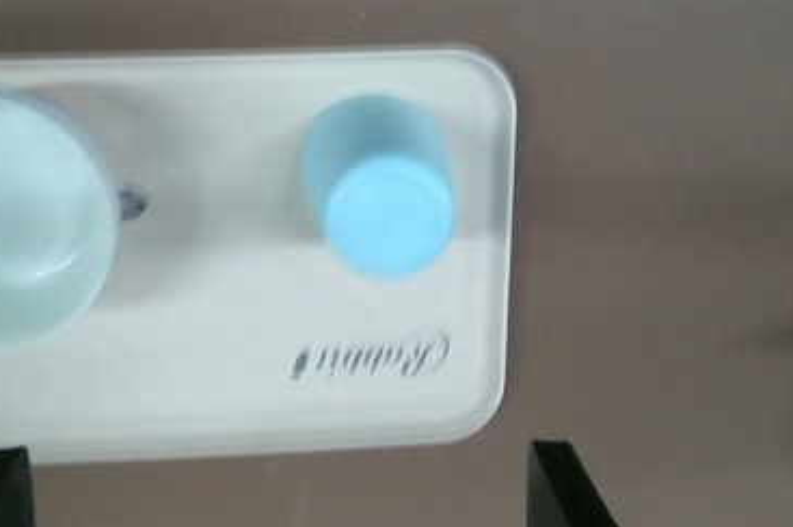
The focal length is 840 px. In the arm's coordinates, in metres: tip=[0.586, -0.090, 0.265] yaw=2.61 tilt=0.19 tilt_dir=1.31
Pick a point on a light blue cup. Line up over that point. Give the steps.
Light blue cup: pixel (377, 176)
Spot straight below the gripper: (287, 122)
Gap right in the picture ≈ 0.036 m
Gap up in the picture ≈ -0.001 m
Picture right, in the arm's axes = (cos(yaw), sin(yaw)) = (cos(2.61), sin(2.61)) = (-0.862, 0.507)
Picture up, in the arm's axes = (-sin(yaw), cos(yaw)) = (-0.507, -0.862)
Move = gap right × picture right + gap up × picture up = 0.036 × (-0.862, 0.507) + (-0.001) × (-0.507, -0.862) = (-0.031, 0.019) m
Target = tip + move = (0.586, -0.090) + (-0.031, 0.019) = (0.555, -0.071) m
Length of the move = √((-0.031)² + 0.019²) = 0.036 m
Already lined up (within 0.02 m)? 0.036 ≥ 0.02, so no
